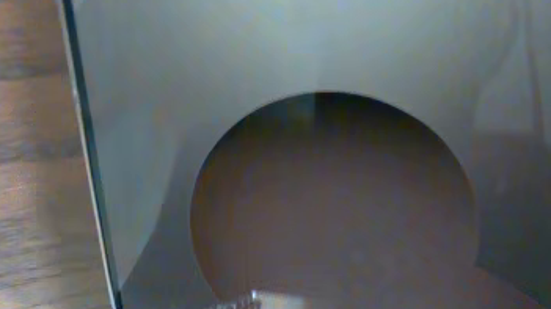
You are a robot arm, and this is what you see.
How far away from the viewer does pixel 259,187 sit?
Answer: Roughly 9.0 cm.
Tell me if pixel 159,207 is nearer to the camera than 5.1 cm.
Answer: No.
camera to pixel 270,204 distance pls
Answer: Roughly 9.0 cm.
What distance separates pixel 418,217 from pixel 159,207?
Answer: Roughly 4.6 cm.
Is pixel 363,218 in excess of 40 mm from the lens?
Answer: Yes.
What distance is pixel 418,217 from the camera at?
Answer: Roughly 8.7 cm.
